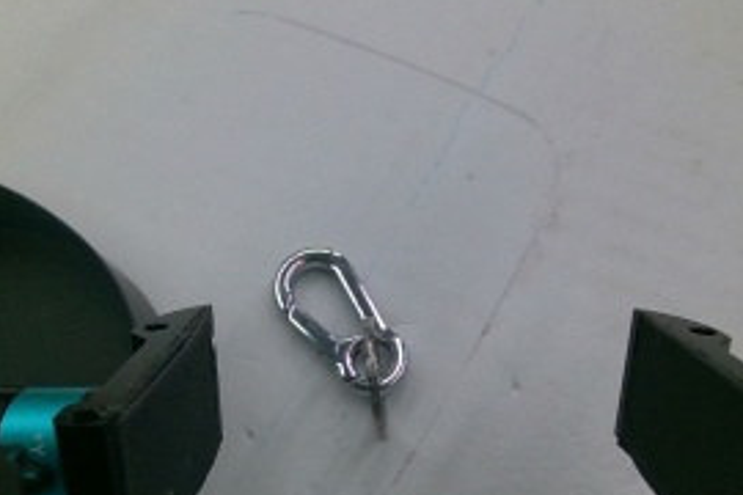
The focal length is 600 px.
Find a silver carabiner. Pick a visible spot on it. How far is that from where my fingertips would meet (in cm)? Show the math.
Where the fingertips would meet: pixel (411, 355), depth: about 11.4 cm
Silver carabiner: pixel (342, 350), depth: about 16.1 cm
Ahead = object depth - fingertip depth = 16.1 - 11.4 = 4.7 cm
Right of the fingertips: about -1.5 cm
Down from the fingertips: about 0.2 cm
Straight-line distance = sqrt(ahead^2 + right^2 + down^2) = sqrt(4.7^2 + (-1.5)^2 + 0.2^2) = 4.9 cm
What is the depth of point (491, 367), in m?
0.158
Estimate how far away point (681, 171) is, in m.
0.175
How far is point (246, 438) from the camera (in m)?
0.157
